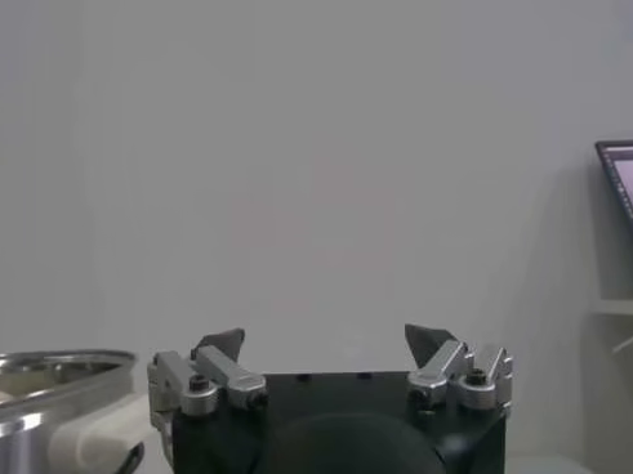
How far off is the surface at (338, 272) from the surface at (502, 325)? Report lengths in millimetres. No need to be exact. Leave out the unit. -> 261
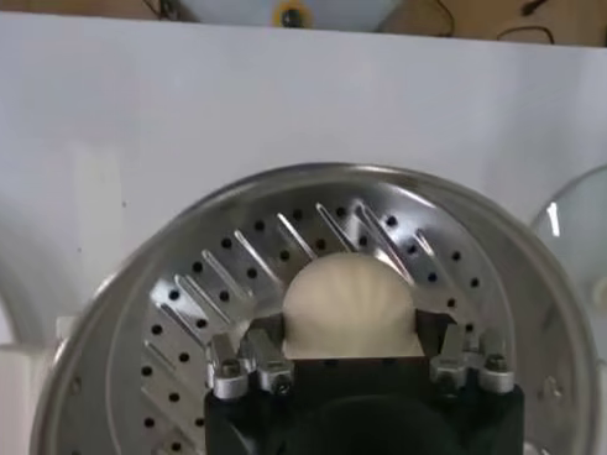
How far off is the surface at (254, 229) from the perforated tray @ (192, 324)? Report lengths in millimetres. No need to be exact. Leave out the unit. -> 72
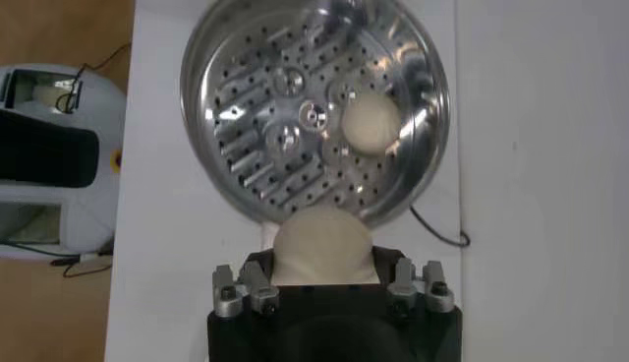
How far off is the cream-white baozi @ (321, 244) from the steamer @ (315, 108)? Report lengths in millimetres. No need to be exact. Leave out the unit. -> 239
